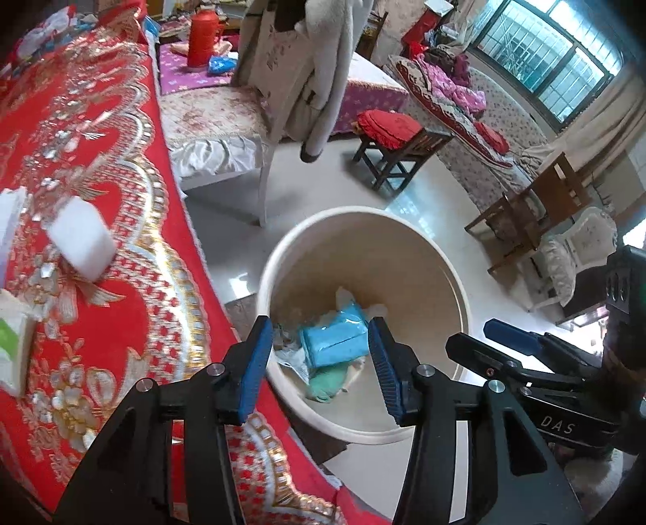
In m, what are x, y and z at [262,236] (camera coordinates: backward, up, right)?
(-1.037, 0.119, -0.244)

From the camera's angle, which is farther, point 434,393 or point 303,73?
point 303,73

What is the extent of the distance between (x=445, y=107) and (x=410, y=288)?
6.720 ft

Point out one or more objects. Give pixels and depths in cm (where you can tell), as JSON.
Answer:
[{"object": "red cushion", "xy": [389, 125], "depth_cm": 109.5}, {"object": "counter", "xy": [101, 170]}, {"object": "cream round bin", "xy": [451, 278], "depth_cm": 30.0}, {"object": "green cloth", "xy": [327, 382], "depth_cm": 38.7}, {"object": "grey garment", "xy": [323, 68], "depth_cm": 41.7}, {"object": "blue snack packet", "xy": [332, 339], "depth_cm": 38.4}]

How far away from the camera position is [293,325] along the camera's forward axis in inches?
16.83

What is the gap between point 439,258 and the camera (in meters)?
0.306

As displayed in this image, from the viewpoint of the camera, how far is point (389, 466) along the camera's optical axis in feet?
2.380

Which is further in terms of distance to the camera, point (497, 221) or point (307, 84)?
point (497, 221)

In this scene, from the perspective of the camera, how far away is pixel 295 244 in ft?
0.841

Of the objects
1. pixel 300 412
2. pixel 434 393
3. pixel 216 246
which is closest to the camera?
pixel 434 393

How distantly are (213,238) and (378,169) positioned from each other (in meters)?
1.003

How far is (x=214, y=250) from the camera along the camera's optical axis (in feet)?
3.091

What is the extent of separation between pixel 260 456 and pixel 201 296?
0.118m

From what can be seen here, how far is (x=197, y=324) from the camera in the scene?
14.7cm

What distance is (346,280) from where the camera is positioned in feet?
1.415

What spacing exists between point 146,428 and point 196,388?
0.92 inches

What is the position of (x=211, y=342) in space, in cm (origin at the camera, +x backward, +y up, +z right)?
(-14.8, -5.2, -7.1)

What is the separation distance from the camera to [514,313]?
138.9cm
